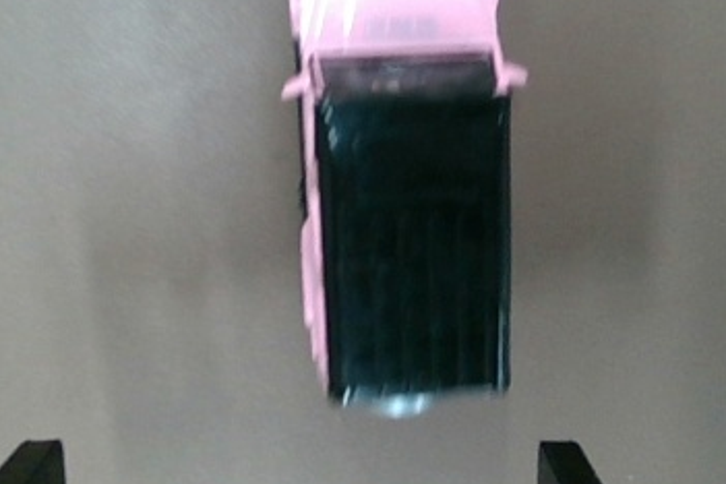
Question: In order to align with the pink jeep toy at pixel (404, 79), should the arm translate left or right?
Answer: right

